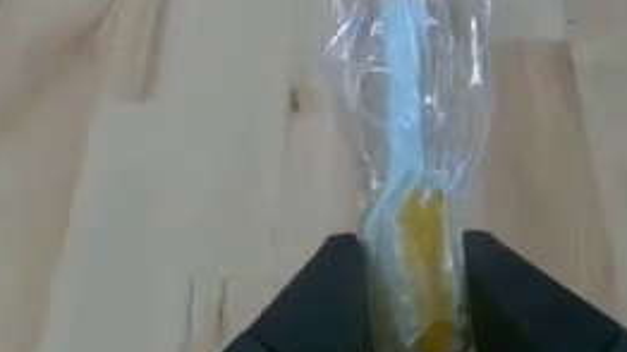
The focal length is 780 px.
Find the real distance, not the image one, between pixel (113, 346) and pixel (187, 319).
around 2.3 cm
What distance separates pixel (561, 144) from the camera?
around 26.1 cm
Given the wrapped toothbrush at (403, 99) and pixel (187, 319), return the one closer to the camera.
the wrapped toothbrush at (403, 99)
Find the depth of pixel (113, 346).
around 23.5 cm
Distance, the wrapped toothbrush at (403, 99) to pixel (558, 209)?
around 15.0 cm
